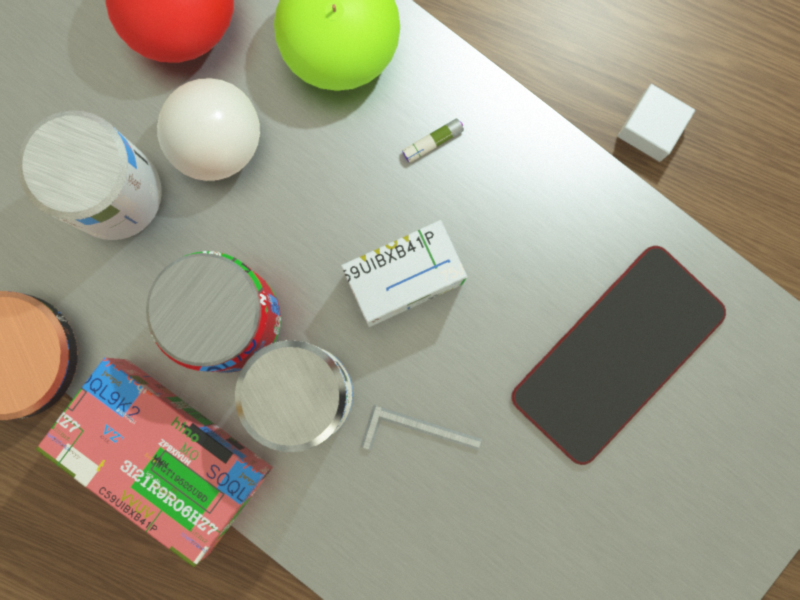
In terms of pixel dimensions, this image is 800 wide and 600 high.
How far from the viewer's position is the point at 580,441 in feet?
2.943

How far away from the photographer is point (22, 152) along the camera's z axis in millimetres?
796

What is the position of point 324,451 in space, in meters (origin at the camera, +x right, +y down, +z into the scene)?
(-0.051, 0.103, 0.905)

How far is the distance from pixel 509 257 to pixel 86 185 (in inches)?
11.43

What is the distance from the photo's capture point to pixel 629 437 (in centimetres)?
90.5

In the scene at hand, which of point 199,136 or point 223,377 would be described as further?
point 223,377

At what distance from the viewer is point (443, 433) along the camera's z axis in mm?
899

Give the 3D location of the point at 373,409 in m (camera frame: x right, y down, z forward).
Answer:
(-0.018, 0.074, 0.901)

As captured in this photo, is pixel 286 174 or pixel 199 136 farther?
pixel 286 174

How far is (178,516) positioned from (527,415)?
24.1 cm

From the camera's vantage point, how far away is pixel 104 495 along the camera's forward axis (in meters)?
0.829

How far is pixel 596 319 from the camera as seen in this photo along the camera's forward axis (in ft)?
2.960

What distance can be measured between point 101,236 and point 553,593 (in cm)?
38.6

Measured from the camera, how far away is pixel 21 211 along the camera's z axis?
915 millimetres

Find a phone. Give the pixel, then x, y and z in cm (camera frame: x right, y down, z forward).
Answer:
[618, 355], at (14.8, 3.8, 90.1)

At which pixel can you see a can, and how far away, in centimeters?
(89, 175), 79.3 centimeters

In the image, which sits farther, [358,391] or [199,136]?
[358,391]

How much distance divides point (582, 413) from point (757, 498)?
133mm

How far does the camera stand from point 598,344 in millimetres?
901
